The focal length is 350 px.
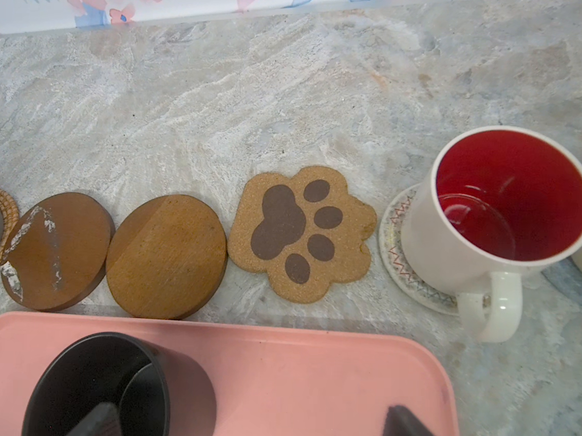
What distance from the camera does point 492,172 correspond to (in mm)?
259

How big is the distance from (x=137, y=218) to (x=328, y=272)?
0.176m

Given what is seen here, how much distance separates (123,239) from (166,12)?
0.314m

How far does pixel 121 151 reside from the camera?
35.1 cm

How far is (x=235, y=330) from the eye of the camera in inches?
10.30

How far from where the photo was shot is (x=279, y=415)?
244mm

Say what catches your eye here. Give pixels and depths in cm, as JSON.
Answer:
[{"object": "pink tray", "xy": [317, 372], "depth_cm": 25.4}, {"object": "black cup", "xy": [82, 383], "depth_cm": 19.7}]

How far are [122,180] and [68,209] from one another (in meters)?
0.056

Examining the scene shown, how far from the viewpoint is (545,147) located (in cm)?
22.8

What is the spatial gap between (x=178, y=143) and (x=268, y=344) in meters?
0.211

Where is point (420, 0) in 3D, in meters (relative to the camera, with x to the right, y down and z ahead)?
(0.140, -0.225, 0.410)

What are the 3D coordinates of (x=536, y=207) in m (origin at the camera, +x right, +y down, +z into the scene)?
(0.158, -0.006, 0.248)

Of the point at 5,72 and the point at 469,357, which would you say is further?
the point at 5,72

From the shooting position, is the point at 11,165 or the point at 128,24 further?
the point at 128,24

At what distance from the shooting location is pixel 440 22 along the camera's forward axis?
0.394 meters

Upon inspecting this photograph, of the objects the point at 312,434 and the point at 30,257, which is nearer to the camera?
the point at 312,434

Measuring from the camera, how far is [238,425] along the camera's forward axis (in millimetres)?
242

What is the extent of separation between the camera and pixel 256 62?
0.389m
